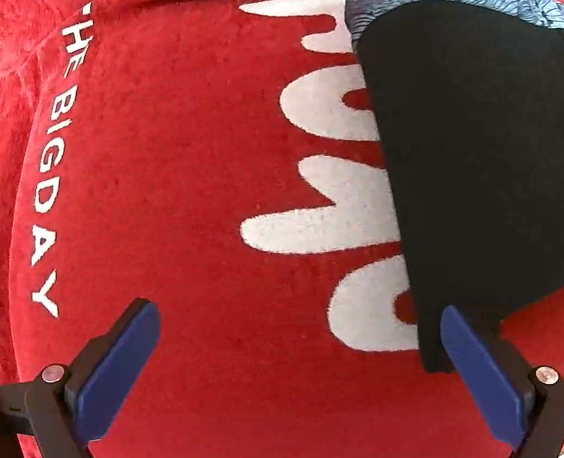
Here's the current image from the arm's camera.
Can you tell if the red blanket @ 187,187 is more than 5.2 inches away from the camera? Write 1 for yes and 0 for no.
1

Can you tell if the spot at pixel 363,103 is more than 4 inches away from the camera? Write 1 for yes and 0 for no.
1

Can you tell if the spot at pixel 96,242 is more than 16 inches away from the camera? Write 1 for yes and 0 for no.
0

Can you tell if the spot at pixel 505,347 is more than 5.5 inches away from the camera? Write 1 for yes and 0 for no.
0

